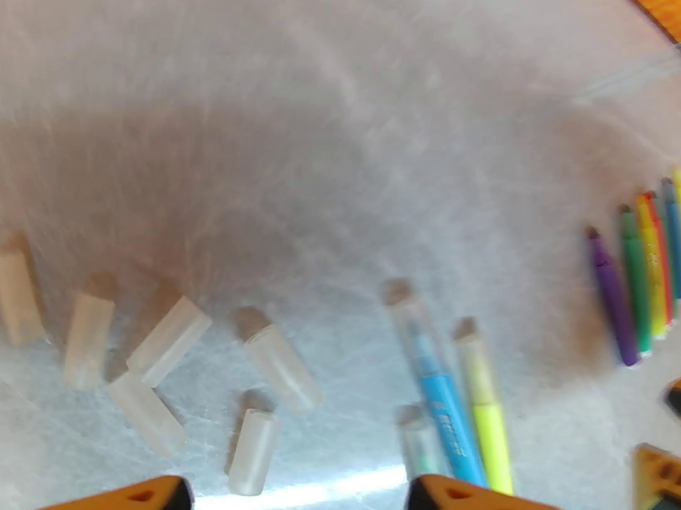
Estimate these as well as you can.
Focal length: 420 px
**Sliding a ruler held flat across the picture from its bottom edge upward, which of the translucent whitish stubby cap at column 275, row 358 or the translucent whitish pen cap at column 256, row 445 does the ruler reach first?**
the translucent whitish pen cap

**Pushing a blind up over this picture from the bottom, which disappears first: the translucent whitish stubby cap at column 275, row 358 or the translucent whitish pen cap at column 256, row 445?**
the translucent whitish pen cap

